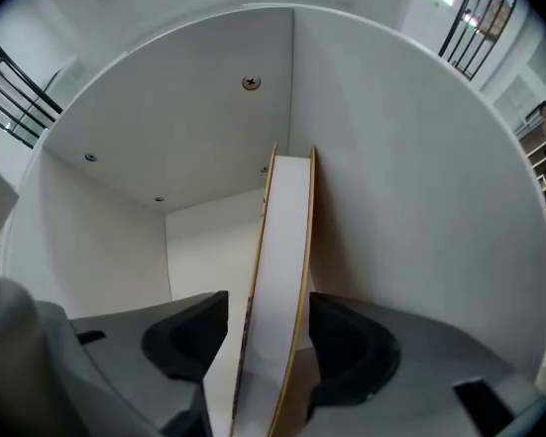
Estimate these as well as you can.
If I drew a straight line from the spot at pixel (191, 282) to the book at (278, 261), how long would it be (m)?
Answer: Close to 0.215 m.
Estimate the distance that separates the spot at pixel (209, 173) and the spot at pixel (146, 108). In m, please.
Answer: Somewhere around 0.117 m.
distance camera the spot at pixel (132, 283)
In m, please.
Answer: Looks like 0.154 m.
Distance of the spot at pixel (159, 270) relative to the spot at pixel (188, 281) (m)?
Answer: Straight line: 0.060 m.
